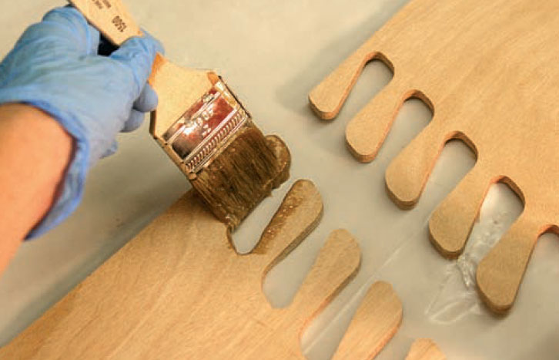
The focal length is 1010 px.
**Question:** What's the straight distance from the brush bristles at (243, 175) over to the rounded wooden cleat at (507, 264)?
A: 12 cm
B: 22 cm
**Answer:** B

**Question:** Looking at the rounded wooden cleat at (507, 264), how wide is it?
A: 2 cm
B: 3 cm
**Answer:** B

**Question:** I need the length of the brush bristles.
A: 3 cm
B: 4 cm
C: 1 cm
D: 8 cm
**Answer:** D

